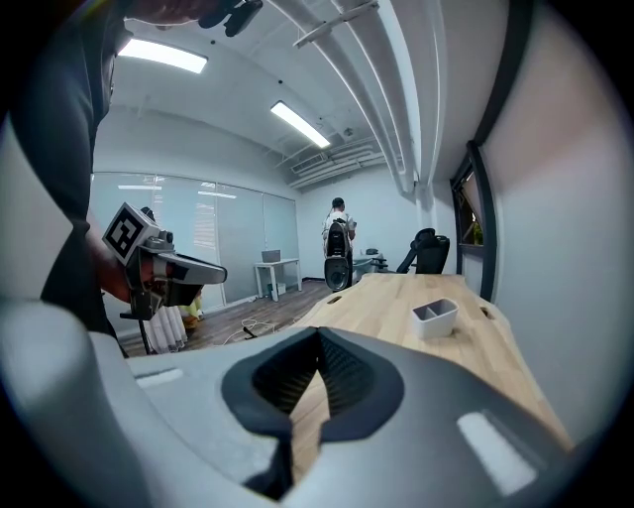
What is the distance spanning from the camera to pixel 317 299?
2.96m

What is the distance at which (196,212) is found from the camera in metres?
2.12

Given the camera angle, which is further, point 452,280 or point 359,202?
point 359,202

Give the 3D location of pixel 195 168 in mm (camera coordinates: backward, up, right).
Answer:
(-2000, 1500, -2177)

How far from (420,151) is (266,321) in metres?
3.06

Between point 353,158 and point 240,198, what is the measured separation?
2530mm

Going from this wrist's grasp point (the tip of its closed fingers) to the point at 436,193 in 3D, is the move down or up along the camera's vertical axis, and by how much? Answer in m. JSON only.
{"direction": "up", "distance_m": 0.860}

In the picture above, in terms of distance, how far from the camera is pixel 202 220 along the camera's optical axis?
2.22 metres

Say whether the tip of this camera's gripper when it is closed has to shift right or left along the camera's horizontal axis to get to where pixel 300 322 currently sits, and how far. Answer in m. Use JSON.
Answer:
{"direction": "left", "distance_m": 0.060}

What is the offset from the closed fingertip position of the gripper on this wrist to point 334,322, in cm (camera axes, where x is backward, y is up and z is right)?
(-41.7, -20.9, 6.8)

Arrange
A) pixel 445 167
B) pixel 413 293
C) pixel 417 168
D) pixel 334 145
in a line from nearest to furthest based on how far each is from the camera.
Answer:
pixel 413 293, pixel 445 167, pixel 417 168, pixel 334 145

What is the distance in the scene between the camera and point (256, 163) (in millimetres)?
2998

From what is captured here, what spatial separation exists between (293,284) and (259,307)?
1.28m

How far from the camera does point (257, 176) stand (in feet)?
10.04

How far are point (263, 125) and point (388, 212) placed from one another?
306.2 cm

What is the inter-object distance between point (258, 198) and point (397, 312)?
11.192ft

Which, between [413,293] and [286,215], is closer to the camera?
[413,293]

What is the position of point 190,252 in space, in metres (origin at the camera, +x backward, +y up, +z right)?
(-2.069, -0.001, -2.146)

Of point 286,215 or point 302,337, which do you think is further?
point 286,215

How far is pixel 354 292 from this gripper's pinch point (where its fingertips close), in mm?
800

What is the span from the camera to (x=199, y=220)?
2.18m

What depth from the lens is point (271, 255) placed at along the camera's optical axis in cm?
302.8

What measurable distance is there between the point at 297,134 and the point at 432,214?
2.91 meters

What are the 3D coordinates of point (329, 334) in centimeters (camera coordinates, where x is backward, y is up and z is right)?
(-9.5, -5.7, 0.8)

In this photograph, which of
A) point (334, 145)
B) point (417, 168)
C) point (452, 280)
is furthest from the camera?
point (334, 145)

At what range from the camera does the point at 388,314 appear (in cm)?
53.4

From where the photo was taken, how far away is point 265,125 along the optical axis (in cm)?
220.6
